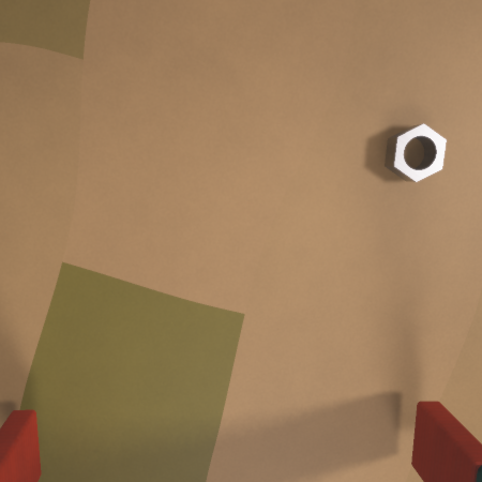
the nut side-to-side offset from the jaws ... Right 5.3 centimeters
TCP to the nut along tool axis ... 0.6 centimeters
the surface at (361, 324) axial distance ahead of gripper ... 0.9 centimeters
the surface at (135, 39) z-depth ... 12.4 centimeters
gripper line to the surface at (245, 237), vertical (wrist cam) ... Up 5.6 centimeters
